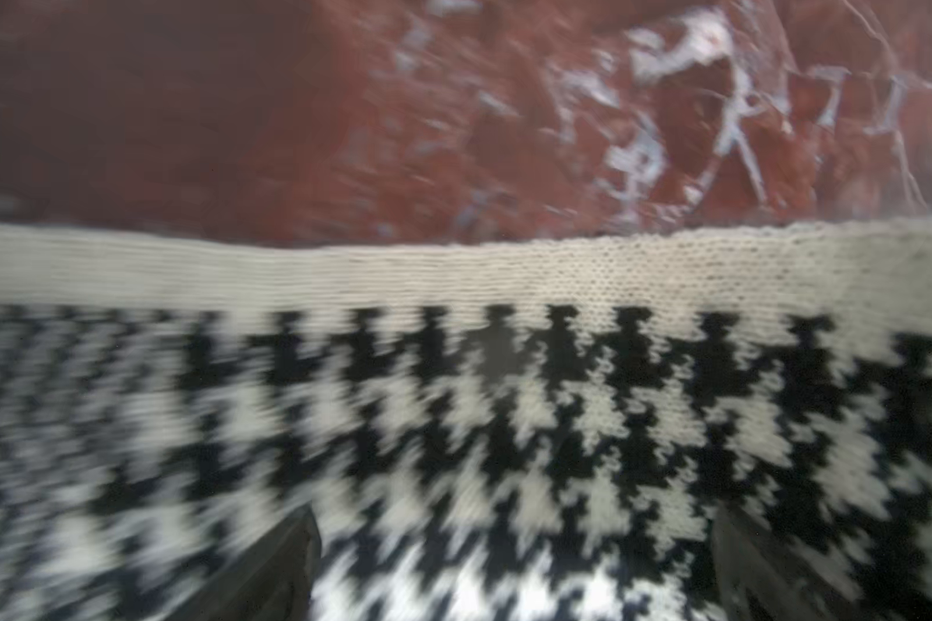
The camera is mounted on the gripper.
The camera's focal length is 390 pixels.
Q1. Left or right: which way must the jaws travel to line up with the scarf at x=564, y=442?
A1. Right

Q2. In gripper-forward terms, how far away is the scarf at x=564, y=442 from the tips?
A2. Approx. 2.8 cm

